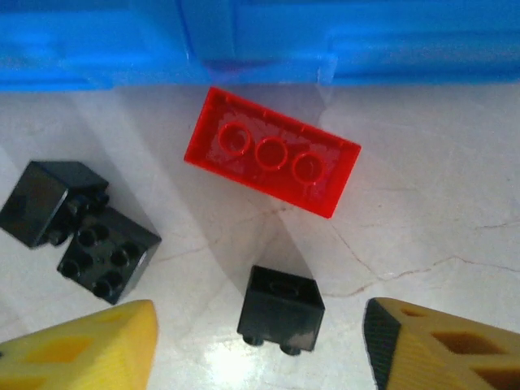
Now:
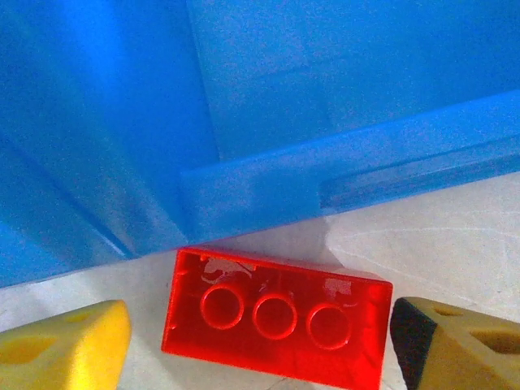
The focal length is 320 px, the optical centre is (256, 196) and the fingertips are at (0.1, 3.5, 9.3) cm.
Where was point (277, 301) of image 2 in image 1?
[275, 143]
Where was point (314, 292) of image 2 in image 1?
[302, 145]
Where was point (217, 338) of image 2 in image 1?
[224, 164]
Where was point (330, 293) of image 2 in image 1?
[314, 148]
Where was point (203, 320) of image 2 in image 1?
[217, 147]
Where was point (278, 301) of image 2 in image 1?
[276, 142]
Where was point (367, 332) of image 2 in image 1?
[333, 180]
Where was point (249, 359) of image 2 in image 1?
[246, 180]
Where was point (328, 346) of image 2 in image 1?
[304, 181]
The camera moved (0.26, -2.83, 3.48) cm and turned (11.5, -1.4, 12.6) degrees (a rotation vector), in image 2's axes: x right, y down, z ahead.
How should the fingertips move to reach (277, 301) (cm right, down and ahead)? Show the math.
In image 1: (275, 143)
Lens distortion: small
Without the rotation = (275, 143) rotated by (-11.5, 1.4, -12.6) degrees = (278, 203)
Shift in y = 203 - 301 = -98 px
Pixels from centre = 203 - 196 = 7 px
Depth = (focal length * move down - pixels from centre * move ahead) / shift = (320 * (-2.83) - 7 * 3.48) / (-98) = (-905.6 - 24.36) / (-98) = -929.96 / (-98) = 9.5 cm
Right of the camera = (x - centre x) * depth / focal length = (277 - 256) * 9.5 / 320 = 0.6 cm
Down from the camera = (y - centre y) * depth / focal length = (301 - 196) * 9.5 / 320 = 3.1 cm
From the fingertips = (right, down, depth) - fingertips = (0.6, 3.1, 9.5) - (0.1, 3.5, 9.3) = (0.5, -0.4, 0.2) cm
Between the fingers? yes
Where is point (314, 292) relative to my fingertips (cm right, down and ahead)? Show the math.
In image 1: (302, 145)
Lens distortion: small
Without the rotation = (302, 145) rotated by (-11.5, 1.4, -12.6) degrees = (304, 200)
Shift in y = 200 - 292 = -92 px
Pixels from centre = 200 - 196 = 4 px
Depth = (focal length * move down - pixels from centre * move ahead) / shift = (320 * (-2.83) - 4 * 3.48) / (-92) = (-905.6 - 13.92) / (-92) = -919.52 / (-92) = 10.0 cm
Right of the camera = (x - centre x) * depth / focal length = (314 - 256) * 10.0 / 320 = 1.8 cm
Down from the camera = (y - centre y) * depth / focal length = (292 - 196) * 10.0 / 320 = 3.0 cm
From the fingertips = (right, down, depth) - fingertips = (1.8, 3.0, 10.0) - (0.1, 3.5, 9.3) = (1.7, -0.5, 0.7) cm
Between the fingers? maybe
